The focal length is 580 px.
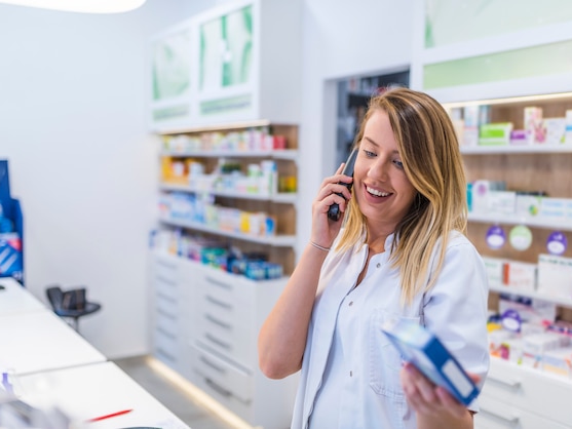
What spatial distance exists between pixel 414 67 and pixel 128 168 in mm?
3201

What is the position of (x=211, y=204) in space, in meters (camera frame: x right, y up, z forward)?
(-0.62, 0.08, 4.78)

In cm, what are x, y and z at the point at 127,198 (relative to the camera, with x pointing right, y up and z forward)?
(-143, 14, 528)

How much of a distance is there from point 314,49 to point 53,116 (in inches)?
93.4

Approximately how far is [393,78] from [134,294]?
3.00 m

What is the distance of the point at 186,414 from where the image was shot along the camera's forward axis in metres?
4.25

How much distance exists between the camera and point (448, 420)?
1.10 meters

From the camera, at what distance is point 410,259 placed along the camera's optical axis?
1382mm

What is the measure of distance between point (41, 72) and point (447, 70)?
11.3 feet

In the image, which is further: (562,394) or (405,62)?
(405,62)

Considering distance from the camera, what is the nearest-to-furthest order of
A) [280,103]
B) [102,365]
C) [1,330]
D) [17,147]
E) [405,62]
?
1. [102,365]
2. [1,330]
3. [405,62]
4. [280,103]
5. [17,147]

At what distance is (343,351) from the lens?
146 centimetres

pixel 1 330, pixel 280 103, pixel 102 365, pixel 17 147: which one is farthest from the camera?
pixel 17 147

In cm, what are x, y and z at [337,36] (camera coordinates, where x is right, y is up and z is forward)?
(32, 112, 364)

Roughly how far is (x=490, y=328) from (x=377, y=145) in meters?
1.72

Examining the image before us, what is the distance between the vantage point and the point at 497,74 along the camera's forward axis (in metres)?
2.51

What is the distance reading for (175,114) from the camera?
16.0 ft

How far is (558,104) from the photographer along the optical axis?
8.86ft

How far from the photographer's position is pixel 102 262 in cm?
518

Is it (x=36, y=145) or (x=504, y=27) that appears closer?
(x=504, y=27)

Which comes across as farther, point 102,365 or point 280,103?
point 280,103

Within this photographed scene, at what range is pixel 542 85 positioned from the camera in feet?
7.68

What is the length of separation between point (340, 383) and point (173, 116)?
3.84 metres
